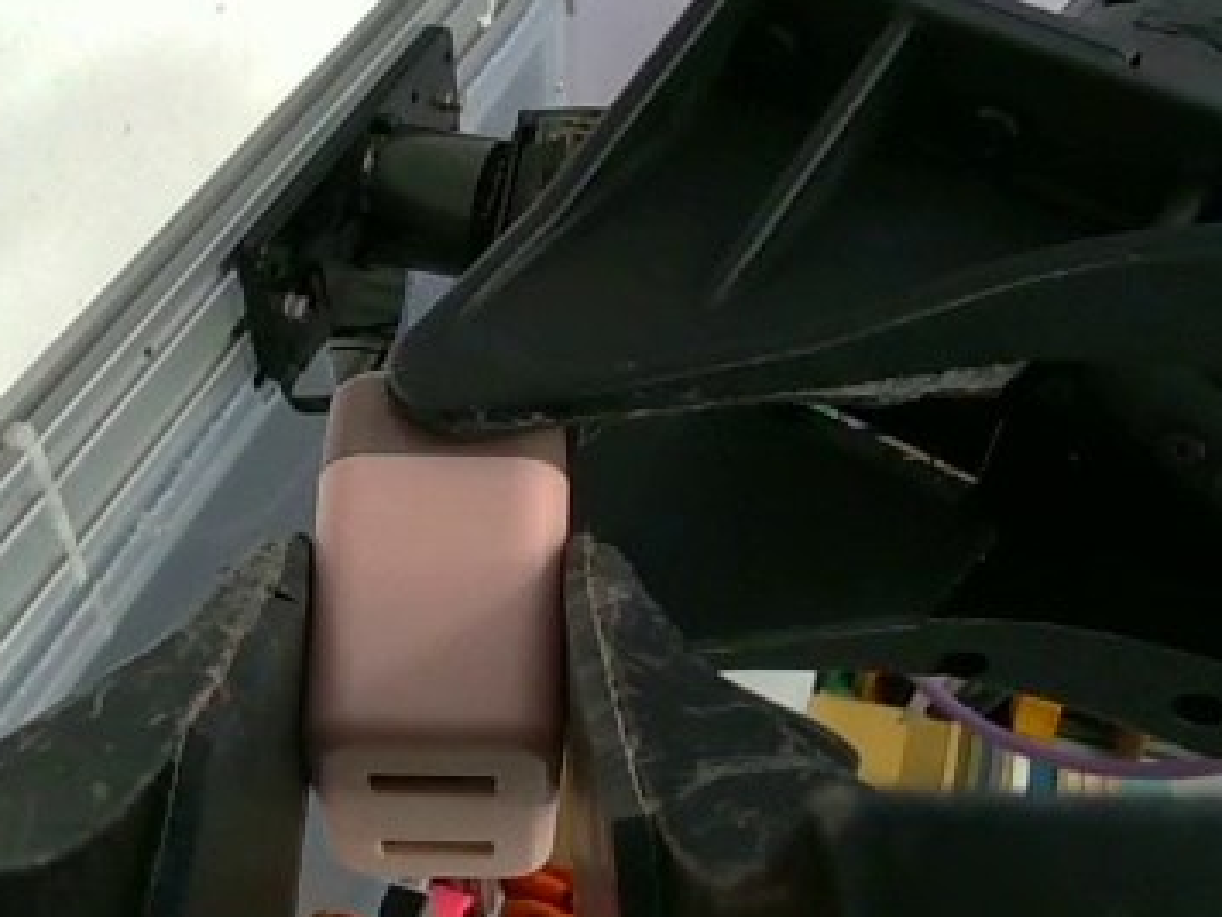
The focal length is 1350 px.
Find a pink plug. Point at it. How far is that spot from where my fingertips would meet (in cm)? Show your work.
Where the fingertips would meet: at (444, 570), depth ≈ 14.9 cm
Pink plug: at (434, 681), depth ≈ 13.1 cm
Forward = object depth - fingertip depth = 13.1 - 14.9 = -1.8 cm
Right of the fingertips ≈ 0.0 cm
Down from the fingertips ≈ 0.9 cm
Straight-line distance = √(forward² + right² + down²) = √((-1.8)² + 0.0² + 0.9²) = 2.0 cm
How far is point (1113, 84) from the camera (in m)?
0.150
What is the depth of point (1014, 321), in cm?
14.3
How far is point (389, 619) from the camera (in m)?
0.133
